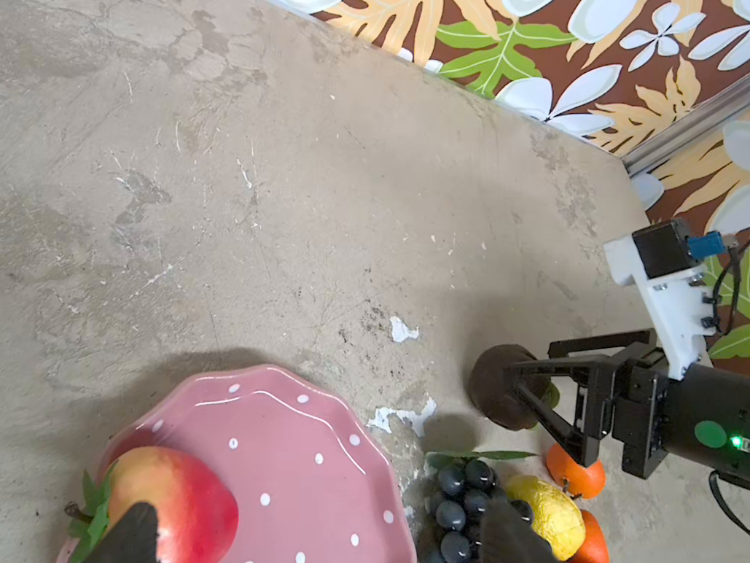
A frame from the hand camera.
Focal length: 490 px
Tell me whether the lemon has to head closer to the camera or farther from the camera to reach the red apple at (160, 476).
Answer:
closer
Going by the photo, to move the red apple to where the lemon is, would you go right or left?
Answer:
right
